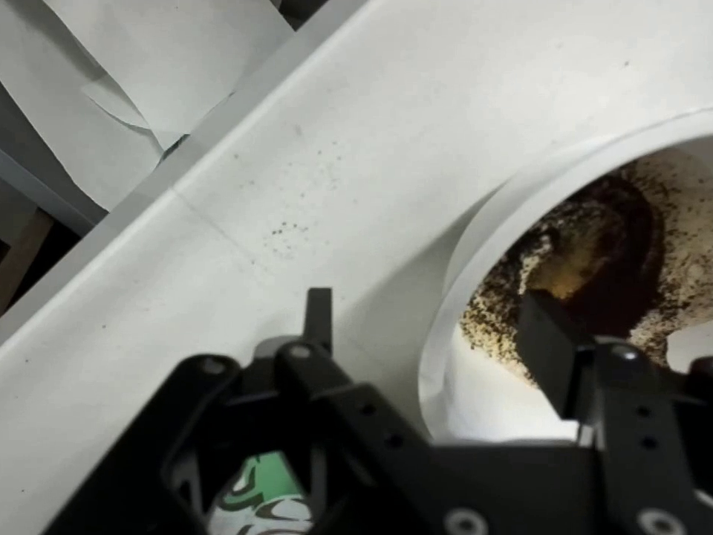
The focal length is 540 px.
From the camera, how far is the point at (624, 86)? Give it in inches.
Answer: It's roughly 7.4 inches from the lens.
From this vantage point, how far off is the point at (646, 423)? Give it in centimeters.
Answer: Around 9.5 centimeters.
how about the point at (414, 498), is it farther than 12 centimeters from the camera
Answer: No.
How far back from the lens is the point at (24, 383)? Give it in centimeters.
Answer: It's about 20.2 centimeters away.
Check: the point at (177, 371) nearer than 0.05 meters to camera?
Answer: No.
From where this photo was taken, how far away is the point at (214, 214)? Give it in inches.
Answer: The depth is 7.1 inches.
